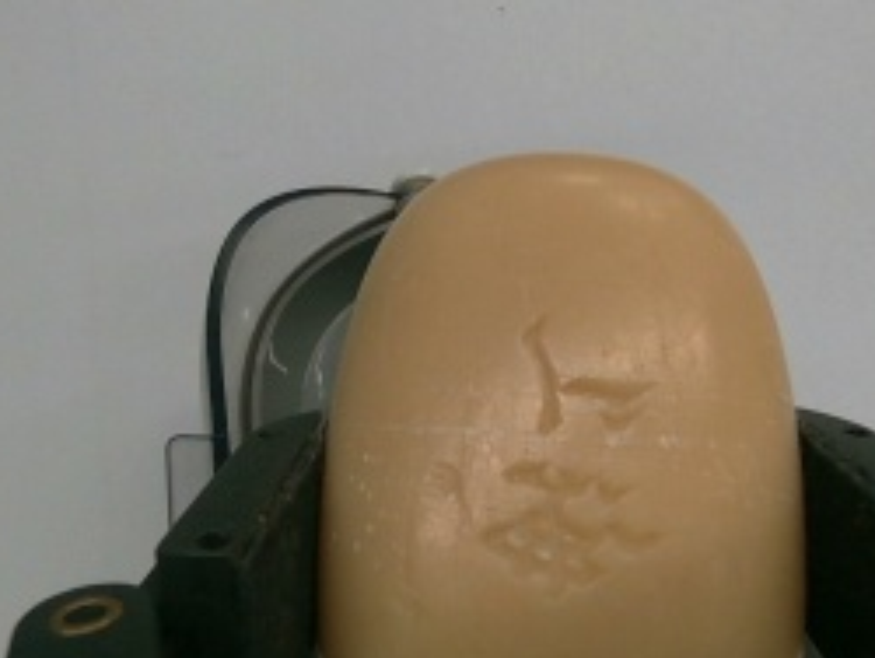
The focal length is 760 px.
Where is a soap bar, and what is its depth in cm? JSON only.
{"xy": [561, 547], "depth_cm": 7.6}
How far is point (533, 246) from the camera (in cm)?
8.8
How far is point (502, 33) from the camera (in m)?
0.23
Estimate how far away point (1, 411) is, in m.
0.17
